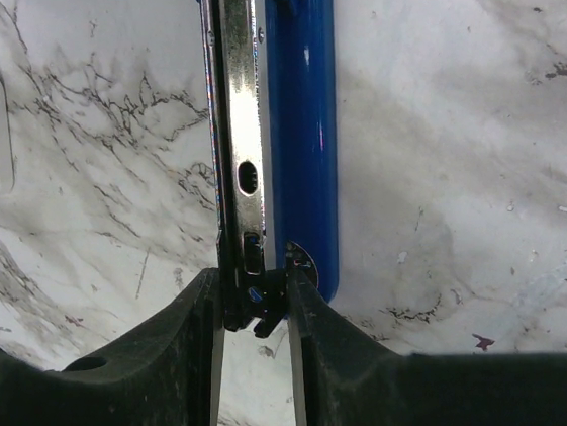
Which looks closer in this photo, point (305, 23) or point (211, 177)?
point (305, 23)

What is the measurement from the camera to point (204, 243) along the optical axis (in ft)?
0.576

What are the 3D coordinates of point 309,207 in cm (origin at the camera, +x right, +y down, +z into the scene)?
(0.8, -0.2, 14.1)

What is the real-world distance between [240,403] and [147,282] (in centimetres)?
7.1

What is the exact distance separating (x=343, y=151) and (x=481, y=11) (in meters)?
0.052

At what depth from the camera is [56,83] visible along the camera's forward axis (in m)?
0.178

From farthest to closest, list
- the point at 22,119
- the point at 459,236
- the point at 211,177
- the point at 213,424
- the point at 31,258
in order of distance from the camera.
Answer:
the point at 31,258 → the point at 22,119 → the point at 211,177 → the point at 459,236 → the point at 213,424

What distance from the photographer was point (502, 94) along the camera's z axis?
0.117m

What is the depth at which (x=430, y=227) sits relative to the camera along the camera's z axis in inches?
5.40

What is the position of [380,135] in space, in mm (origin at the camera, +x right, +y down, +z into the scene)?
(29, -23, 133)

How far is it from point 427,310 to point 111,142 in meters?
0.136

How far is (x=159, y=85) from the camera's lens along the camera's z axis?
15.8 centimetres

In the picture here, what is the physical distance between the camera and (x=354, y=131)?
0.136m

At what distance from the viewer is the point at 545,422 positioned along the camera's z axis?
30 millimetres

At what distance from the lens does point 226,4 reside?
108mm

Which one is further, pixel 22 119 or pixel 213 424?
pixel 22 119

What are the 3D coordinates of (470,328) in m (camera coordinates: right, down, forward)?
(0.061, 0.038, 0.143)

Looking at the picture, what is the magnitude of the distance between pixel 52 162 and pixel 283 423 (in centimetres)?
15.7

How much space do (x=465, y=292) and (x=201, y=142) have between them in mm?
103

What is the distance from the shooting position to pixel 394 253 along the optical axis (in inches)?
5.69

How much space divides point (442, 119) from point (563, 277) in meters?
0.057

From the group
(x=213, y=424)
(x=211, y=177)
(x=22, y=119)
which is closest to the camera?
(x=213, y=424)
